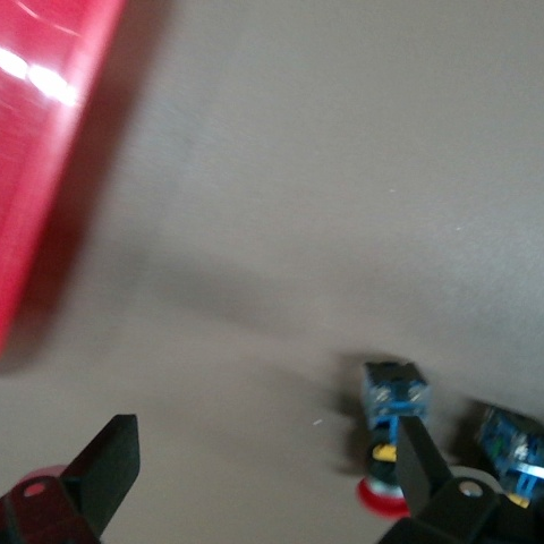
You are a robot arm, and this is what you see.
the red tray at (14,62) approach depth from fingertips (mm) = 83
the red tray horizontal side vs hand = left
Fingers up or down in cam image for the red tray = up
